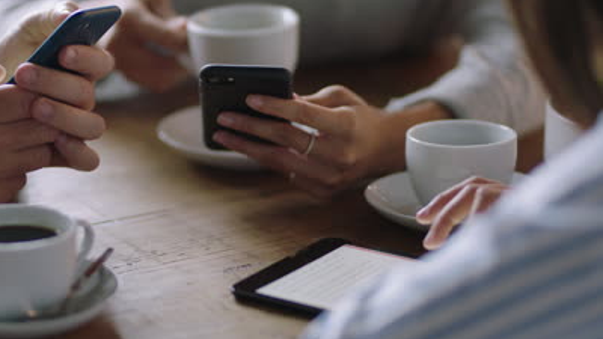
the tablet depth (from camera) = 1015 mm.
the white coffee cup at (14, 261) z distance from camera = 910 mm.
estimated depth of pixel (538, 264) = 759 mm.
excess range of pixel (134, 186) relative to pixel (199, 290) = 242 mm.
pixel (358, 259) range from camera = 1043 mm.
